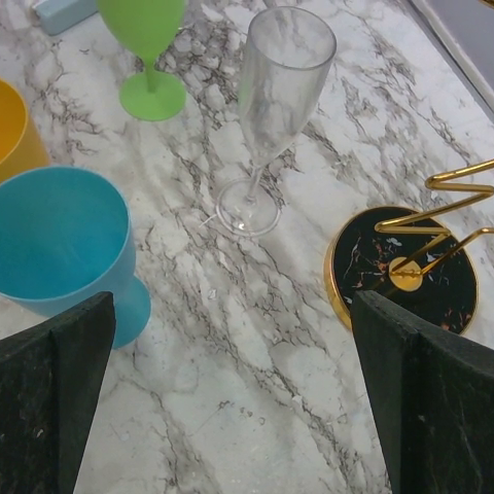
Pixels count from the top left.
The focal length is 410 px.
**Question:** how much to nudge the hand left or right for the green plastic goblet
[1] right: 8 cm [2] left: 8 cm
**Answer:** [2] left: 8 cm

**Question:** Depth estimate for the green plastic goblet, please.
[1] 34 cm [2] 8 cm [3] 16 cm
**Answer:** [1] 34 cm

